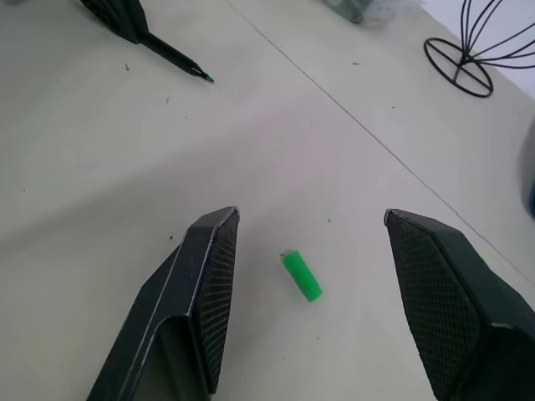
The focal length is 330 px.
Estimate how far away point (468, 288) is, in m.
0.061
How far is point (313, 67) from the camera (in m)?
0.364
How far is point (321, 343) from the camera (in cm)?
19.7
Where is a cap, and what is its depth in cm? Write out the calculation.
Position in the image: (302, 277)
Edge pixels: (286, 251), (317, 298)
Apparent size = sqrt((317 - 286)^2 + (298 - 251)^2) = 56 px
True size ≈ 3.7 cm
Distance = focal length * true size / apparent size = 330 * 3.7 / 56 = 21.8 cm
